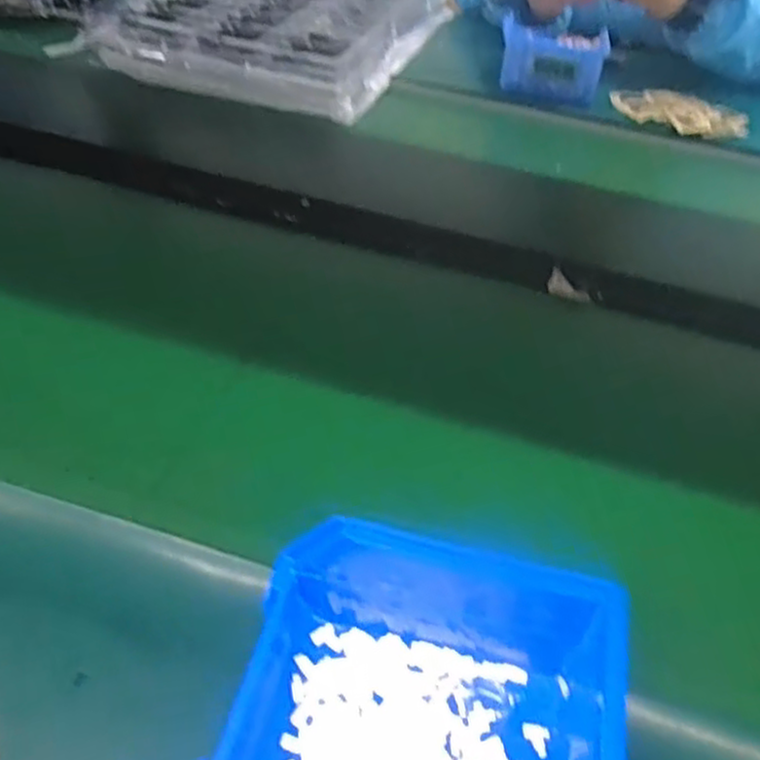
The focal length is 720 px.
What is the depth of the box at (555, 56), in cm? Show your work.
Endpoints: (502, 33), (609, 54)
True size ≈ 13.1 cm
Size in pixels = √((609 - 502)² + (54 - 33)²) = 109 px
Distance = focal length × true size / size in pixels = 720 × 13.1 / 109 = 86.5 cm
